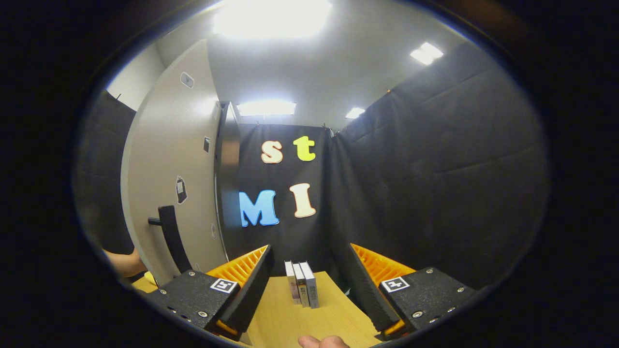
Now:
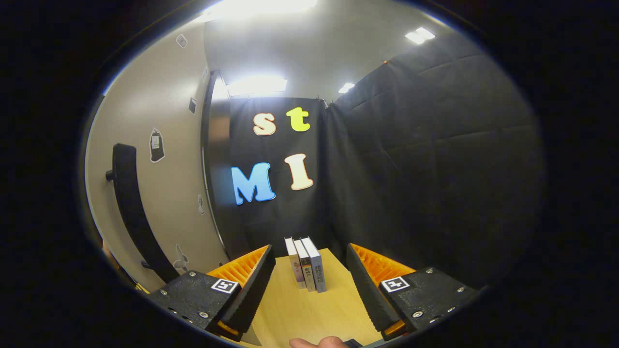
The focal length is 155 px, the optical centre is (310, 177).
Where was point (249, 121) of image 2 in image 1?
[257, 148]
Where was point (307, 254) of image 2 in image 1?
[303, 276]
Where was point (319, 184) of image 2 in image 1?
[322, 213]
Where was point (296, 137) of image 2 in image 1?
[301, 166]
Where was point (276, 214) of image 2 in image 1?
[279, 238]
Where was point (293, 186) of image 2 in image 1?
[296, 214]
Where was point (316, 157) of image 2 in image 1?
[320, 186]
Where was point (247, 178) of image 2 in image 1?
[253, 203]
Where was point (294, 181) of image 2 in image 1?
[297, 209]
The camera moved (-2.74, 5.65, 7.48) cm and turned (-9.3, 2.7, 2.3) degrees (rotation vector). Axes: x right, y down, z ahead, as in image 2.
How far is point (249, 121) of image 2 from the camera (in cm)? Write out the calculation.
Same point in image 1: (257, 148)
Lens distortion: too large to triangulate
Depth by eye ≈ 125.6 cm
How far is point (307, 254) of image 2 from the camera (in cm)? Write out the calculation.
Same point in image 1: (303, 276)
Lens distortion: too large to triangulate
Depth by eye ≈ 45.4 cm
